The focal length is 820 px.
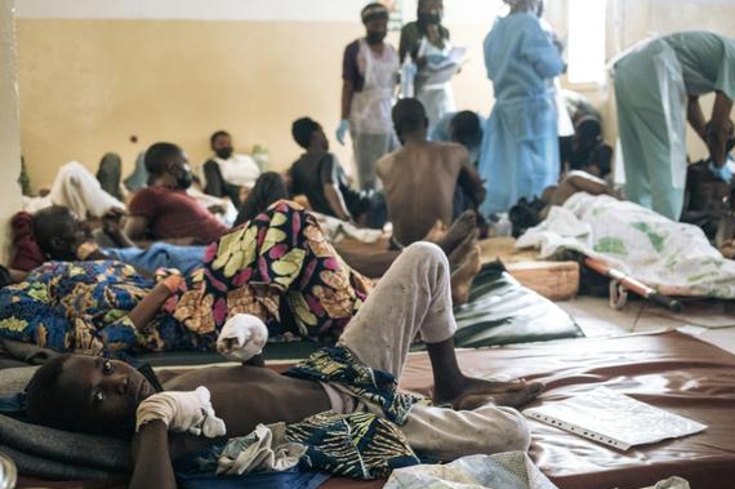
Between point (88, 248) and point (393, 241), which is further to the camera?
point (393, 241)

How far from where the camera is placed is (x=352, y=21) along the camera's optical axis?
862 cm

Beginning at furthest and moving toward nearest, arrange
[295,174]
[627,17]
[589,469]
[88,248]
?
1. [627,17]
2. [295,174]
3. [88,248]
4. [589,469]

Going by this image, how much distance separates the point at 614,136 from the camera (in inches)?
308

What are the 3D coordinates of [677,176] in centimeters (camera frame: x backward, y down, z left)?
(-535, -45, -203)

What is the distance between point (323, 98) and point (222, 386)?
22.9 feet

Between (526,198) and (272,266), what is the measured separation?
3598mm

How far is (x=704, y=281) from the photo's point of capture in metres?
3.98

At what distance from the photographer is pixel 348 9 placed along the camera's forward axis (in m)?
8.62

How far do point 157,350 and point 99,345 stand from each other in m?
0.24

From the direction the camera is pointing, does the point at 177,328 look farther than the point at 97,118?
No

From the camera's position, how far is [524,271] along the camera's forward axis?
4359mm

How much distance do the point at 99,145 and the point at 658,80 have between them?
5.59 m

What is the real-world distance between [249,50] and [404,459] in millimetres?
7294

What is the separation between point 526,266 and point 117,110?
548 centimetres

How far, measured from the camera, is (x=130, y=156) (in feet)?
27.7

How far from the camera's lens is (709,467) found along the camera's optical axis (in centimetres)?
190

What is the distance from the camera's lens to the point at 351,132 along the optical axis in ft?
21.3

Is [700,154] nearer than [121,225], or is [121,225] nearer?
[121,225]

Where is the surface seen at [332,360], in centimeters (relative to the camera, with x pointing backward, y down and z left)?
(-213, 30, 9)

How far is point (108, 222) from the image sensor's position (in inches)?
172

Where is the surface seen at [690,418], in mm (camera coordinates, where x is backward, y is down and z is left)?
(-2173, 460, -854)

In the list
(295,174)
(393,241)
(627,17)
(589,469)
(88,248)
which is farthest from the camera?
(627,17)
